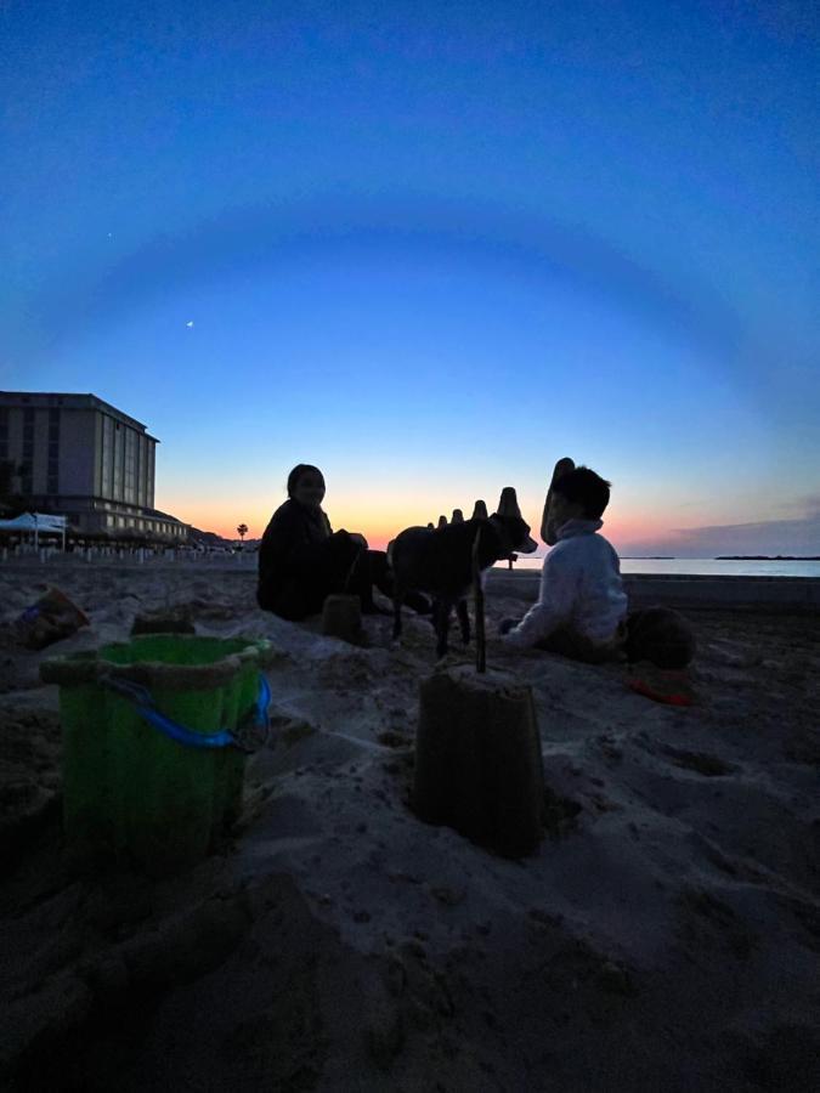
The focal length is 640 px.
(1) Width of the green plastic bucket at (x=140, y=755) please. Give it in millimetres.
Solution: 199 mm
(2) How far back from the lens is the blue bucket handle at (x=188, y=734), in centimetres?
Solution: 51.7 cm
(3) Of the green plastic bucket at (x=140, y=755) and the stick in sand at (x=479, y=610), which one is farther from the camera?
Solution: the stick in sand
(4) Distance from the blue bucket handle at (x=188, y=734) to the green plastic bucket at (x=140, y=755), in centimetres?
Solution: 4.9 cm
